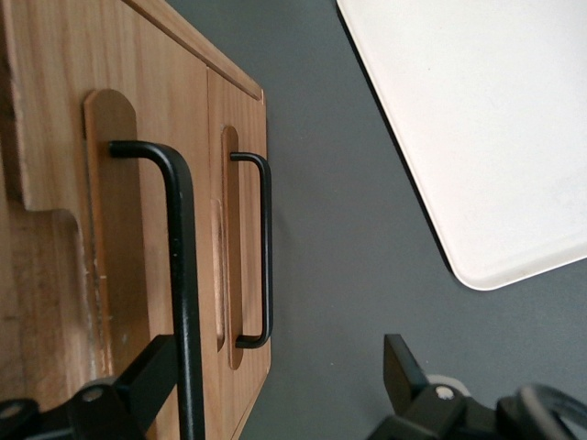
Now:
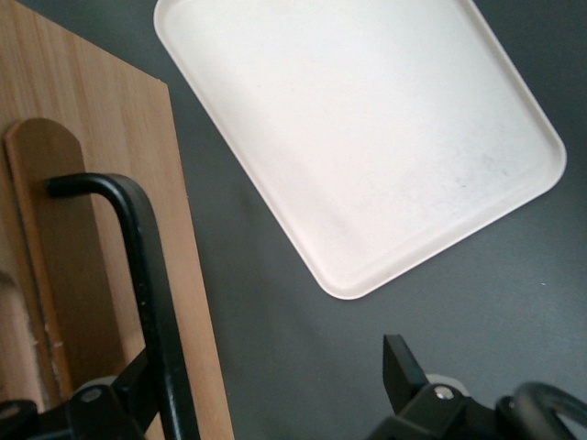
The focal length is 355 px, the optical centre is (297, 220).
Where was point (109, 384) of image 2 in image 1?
on the gripper
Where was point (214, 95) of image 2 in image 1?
[383, 71]
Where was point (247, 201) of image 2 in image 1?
[395, 180]
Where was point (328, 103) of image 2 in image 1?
[500, 97]
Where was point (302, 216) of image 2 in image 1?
[448, 203]
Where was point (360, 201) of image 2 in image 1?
[510, 198]
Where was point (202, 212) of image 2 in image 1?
[346, 183]
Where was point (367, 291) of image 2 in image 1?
[498, 285]
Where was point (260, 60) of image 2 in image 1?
[438, 44]
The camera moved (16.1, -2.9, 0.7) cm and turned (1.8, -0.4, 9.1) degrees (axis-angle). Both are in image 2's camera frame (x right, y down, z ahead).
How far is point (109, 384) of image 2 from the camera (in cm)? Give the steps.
Match in image 1: it moves with the camera, so can't triangulate
Depth by eye ≈ 11.0 cm
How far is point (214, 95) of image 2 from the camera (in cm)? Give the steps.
Match in image 1: (383, 71)
Lens distortion: small
Corrected for the turn = (383, 71) rotated by (-1.8, 0.4, -9.1) degrees = (361, 72)
Parallax in x = 361 − 214 = 147 px
Pixels from centre = 361 − 297 = 64 px
Depth = (focal length × move right − pixels from centre × move ahead) / parallax = (355 × 16.1 − 64 × 0.7) / 147 = (5715.5 − 44.8) / 147 = 5670.7 / 147 = 38.6 cm
